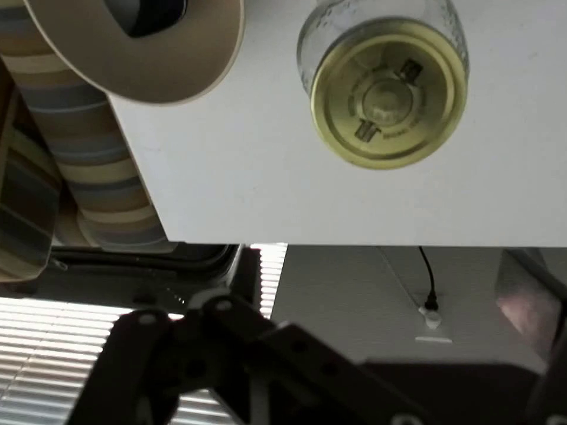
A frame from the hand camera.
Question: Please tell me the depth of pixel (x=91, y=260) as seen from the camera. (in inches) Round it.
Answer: From the viewpoint of this photo, pixel (x=91, y=260) is 34 inches away.

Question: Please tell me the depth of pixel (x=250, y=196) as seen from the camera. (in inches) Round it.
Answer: From the viewpoint of this photo, pixel (x=250, y=196) is 18 inches away.

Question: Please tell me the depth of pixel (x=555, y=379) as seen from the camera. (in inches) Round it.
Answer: From the viewpoint of this photo, pixel (x=555, y=379) is 3 inches away.

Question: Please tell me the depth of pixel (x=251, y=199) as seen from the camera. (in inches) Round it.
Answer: From the viewpoint of this photo, pixel (x=251, y=199) is 18 inches away.

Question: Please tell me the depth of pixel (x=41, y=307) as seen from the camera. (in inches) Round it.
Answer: From the viewpoint of this photo, pixel (x=41, y=307) is 42 inches away.

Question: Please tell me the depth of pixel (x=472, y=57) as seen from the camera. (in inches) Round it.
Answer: From the viewpoint of this photo, pixel (x=472, y=57) is 13 inches away.

